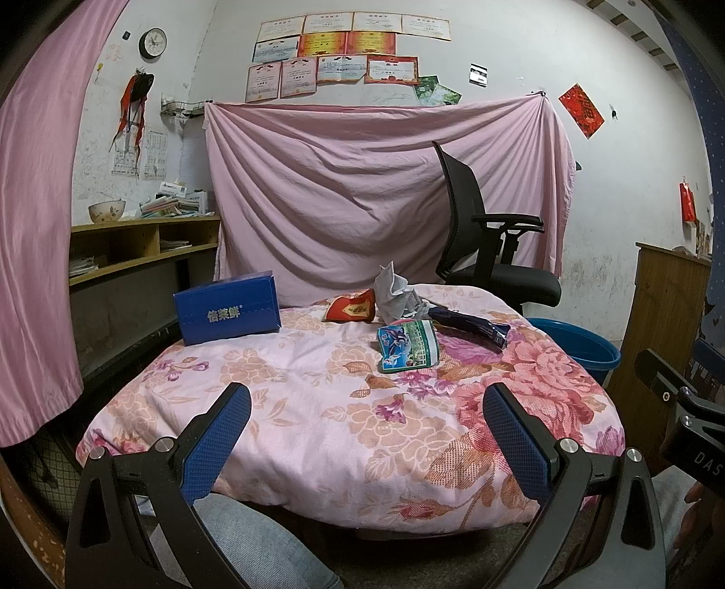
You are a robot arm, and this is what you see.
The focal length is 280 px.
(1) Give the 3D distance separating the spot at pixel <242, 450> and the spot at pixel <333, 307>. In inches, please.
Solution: ~10.9 in
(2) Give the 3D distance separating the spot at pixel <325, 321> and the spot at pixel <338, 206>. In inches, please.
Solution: ~36.8 in
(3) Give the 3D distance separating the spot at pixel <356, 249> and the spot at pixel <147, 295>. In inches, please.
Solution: ~43.0 in
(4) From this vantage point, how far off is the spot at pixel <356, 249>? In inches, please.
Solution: ~50.4 in
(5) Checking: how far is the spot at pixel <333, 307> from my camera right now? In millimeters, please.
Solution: ~429 mm
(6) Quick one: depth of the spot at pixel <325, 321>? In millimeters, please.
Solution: ~427 mm
